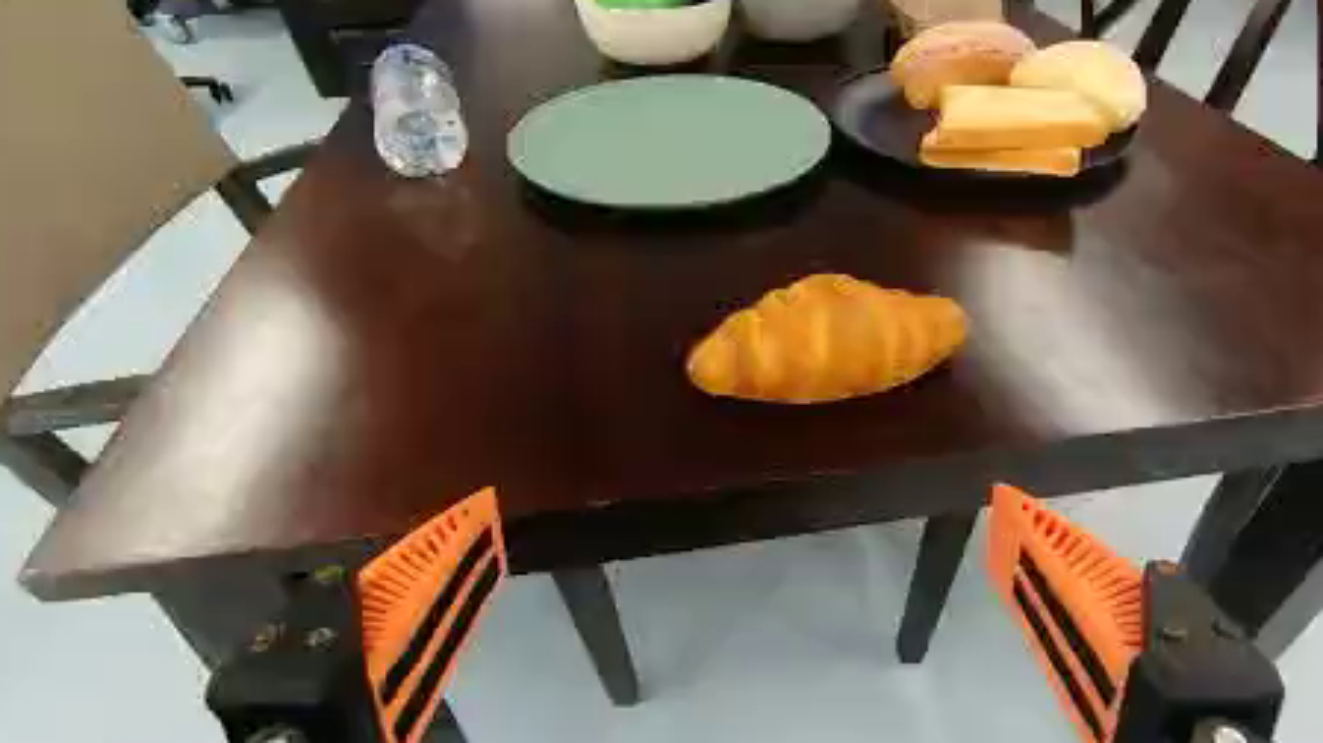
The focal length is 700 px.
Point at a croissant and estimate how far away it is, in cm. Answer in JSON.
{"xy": [829, 337], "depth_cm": 32.9}
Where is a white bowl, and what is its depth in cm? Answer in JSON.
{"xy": [629, 33], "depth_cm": 70.1}
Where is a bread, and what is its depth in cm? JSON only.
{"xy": [962, 54], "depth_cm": 61.4}
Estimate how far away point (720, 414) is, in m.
0.342
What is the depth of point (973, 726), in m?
0.913
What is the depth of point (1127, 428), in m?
0.333
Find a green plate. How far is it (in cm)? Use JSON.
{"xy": [646, 142], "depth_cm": 57.5}
